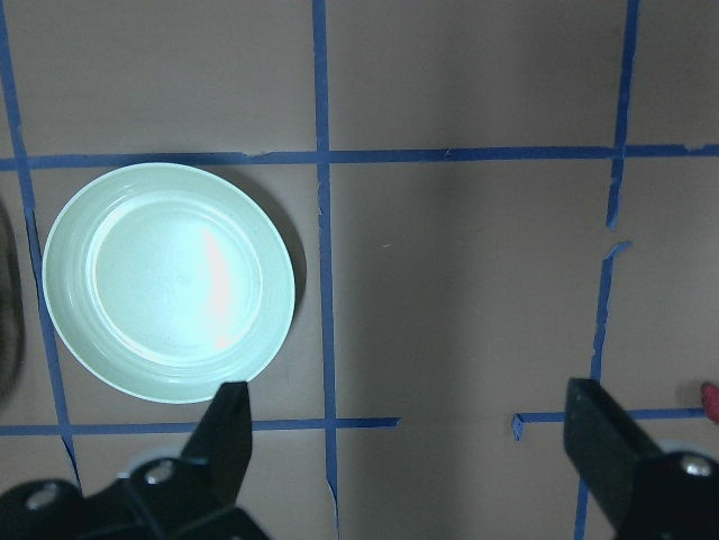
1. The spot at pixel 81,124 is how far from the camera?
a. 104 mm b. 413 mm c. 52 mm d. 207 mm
b. 413 mm
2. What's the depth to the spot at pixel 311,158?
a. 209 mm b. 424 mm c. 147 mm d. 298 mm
b. 424 mm
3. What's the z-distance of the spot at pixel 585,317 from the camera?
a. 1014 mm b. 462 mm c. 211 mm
b. 462 mm
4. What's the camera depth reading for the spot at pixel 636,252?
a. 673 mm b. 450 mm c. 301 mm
b. 450 mm
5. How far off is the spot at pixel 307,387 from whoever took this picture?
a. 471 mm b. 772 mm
a. 471 mm
